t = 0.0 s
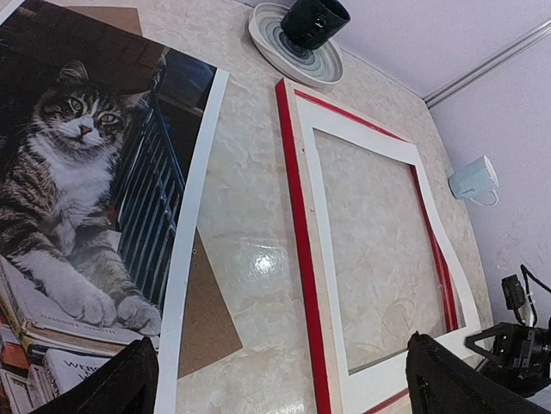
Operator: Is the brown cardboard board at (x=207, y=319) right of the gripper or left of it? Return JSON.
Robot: {"answer": "left"}
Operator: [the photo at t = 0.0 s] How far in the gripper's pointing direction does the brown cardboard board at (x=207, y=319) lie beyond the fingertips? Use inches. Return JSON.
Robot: {"answer_in": 4.1}
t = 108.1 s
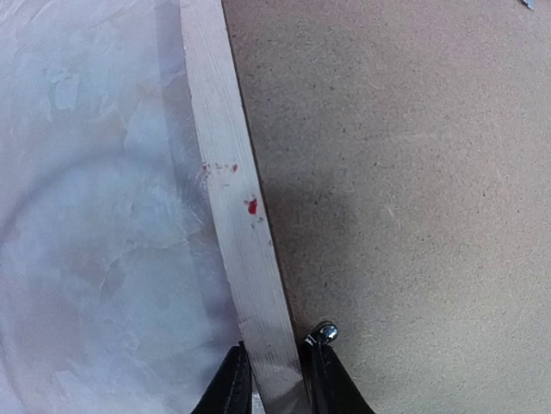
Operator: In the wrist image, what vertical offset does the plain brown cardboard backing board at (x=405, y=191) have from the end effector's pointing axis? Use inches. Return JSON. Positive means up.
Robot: {"up_in": 1.9}
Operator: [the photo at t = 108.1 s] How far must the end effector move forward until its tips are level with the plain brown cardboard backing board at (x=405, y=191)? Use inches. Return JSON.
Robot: {"answer_in": 1.3}
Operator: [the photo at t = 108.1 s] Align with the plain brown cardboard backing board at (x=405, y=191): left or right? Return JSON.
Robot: {"answer": "right"}
